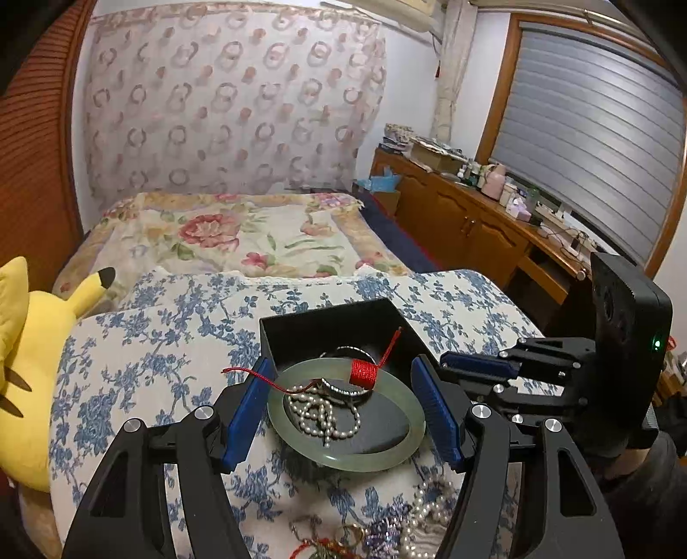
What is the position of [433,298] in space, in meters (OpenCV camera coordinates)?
(0.133, 0.009, 0.376)

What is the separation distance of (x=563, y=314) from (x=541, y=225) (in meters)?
0.971

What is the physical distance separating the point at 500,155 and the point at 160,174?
2.469 meters

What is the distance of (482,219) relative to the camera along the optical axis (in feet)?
4.252

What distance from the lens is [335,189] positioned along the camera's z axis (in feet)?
6.885

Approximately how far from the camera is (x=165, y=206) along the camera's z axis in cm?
96.5

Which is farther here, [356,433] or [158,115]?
[158,115]

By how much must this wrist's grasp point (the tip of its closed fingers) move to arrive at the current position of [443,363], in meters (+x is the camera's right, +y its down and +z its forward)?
(0.074, 0.018, 0.049)

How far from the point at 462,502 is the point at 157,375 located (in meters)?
0.254

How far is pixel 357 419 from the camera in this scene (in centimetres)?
20.8

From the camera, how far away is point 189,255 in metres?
0.769

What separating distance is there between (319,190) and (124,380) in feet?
6.796

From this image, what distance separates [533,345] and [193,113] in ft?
6.674

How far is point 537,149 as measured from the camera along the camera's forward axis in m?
1.212

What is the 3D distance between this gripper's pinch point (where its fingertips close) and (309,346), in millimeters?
119

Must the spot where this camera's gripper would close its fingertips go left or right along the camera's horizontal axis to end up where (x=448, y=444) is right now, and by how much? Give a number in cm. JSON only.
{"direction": "right", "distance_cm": 3.2}

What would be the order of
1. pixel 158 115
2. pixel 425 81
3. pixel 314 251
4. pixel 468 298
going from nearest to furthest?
1. pixel 468 298
2. pixel 314 251
3. pixel 158 115
4. pixel 425 81

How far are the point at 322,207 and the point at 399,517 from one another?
50.43 inches

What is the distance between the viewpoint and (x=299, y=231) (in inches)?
41.21

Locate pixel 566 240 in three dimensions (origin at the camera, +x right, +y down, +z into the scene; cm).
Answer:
(132.4, -30.9, 112.2)

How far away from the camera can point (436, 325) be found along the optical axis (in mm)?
331

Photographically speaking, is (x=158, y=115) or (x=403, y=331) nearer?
(x=403, y=331)

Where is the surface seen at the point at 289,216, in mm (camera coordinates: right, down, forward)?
(-241, -339, 1126)

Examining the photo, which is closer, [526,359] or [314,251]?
[526,359]

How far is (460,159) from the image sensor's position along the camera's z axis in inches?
60.41

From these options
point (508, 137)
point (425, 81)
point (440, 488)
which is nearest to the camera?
point (440, 488)

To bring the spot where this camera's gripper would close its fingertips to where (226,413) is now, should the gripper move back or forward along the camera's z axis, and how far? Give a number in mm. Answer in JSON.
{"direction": "back", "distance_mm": 56}
